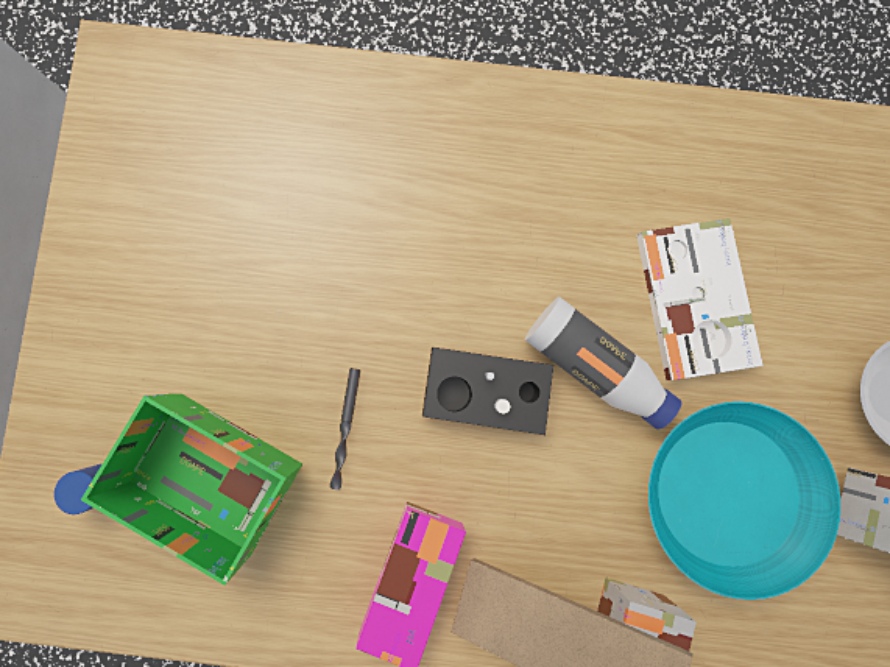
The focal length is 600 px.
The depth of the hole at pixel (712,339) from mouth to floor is 0.4 inches.
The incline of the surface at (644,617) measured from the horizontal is 0°.
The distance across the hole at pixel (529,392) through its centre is 0.7 inches.
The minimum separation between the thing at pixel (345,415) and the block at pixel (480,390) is 2.2 inches.
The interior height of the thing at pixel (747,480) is 0.9 inches.
